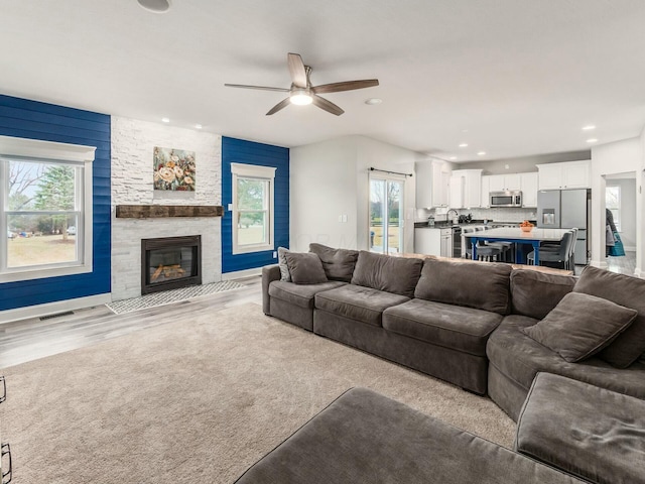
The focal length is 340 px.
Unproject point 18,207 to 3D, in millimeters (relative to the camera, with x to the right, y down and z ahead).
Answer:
(-3833, -439, 4238)

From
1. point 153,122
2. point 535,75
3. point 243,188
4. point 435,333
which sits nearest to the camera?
point 435,333

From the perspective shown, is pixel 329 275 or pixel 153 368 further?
pixel 329 275

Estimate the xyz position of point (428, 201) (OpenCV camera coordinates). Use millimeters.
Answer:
(2640, -1014, 8344)

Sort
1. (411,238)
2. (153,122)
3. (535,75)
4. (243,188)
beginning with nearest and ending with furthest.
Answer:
1. (535,75)
2. (153,122)
3. (243,188)
4. (411,238)

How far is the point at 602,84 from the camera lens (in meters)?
3.83

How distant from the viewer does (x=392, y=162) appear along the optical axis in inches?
286

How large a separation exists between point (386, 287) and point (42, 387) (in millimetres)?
3106

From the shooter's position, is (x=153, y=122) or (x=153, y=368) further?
(x=153, y=122)

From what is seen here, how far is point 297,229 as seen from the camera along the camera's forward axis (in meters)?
7.44

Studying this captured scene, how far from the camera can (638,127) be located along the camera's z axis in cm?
583

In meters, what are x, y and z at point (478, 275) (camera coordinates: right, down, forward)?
(1.41, 0.31, 3.04)

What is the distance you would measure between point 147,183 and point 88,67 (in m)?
2.25

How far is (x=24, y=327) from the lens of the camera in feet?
13.0

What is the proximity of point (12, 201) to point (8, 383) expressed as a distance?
2.62 m

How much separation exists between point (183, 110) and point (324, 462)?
4.76 m

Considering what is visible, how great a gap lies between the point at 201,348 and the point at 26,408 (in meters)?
1.32

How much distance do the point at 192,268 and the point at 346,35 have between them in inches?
186

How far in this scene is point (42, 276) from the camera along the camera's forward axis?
4371mm

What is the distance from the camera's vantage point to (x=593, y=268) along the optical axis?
246cm

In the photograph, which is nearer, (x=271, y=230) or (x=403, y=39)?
(x=403, y=39)

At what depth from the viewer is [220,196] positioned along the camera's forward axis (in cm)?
632

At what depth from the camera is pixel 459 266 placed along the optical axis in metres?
3.22
